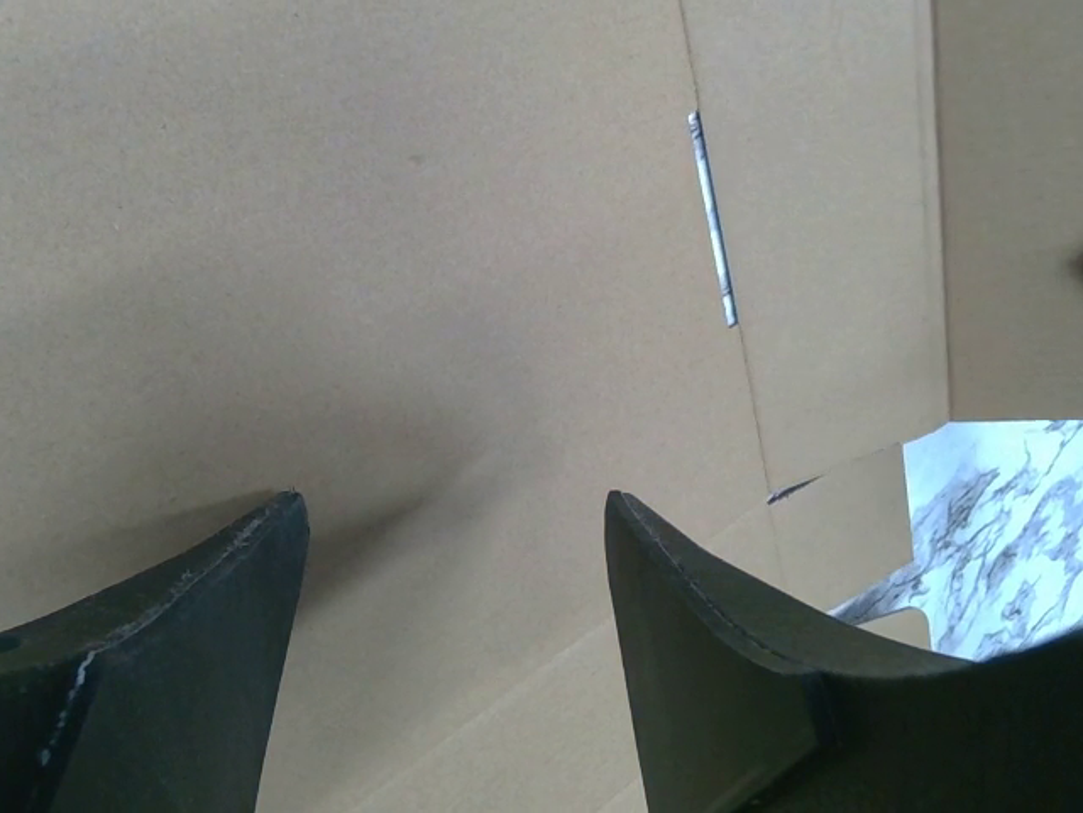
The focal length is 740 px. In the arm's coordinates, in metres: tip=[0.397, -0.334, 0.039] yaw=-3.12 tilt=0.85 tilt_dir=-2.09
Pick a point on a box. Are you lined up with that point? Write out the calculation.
Box: at (208, 254)
Going straight down, the gripper lands at: (406, 483)
Gap right in the image: about -0.040 m
Gap up in the image: about 0.050 m
Image right, in the arm's axes = (cos(yaw), sin(yaw)) = (cos(-3.12), sin(-3.12)) = (-1.000, -0.022)
Image up, in the arm's axes = (-sin(yaw), cos(yaw)) = (0.022, -1.000)
Move = gap right * image right + gap up * image up = -0.040 * (-1.000, -0.022) + 0.050 * (0.022, -1.000) = (0.041, -0.049) m
Goal = tip + move = (0.397, -0.334) + (0.041, -0.049) = (0.438, -0.383) m
Distance to move = sqrt(0.041^2 + (-0.049)^2) = 0.064 m
Lined up (within 0.02 m)? 0.064 >= 0.02, so no
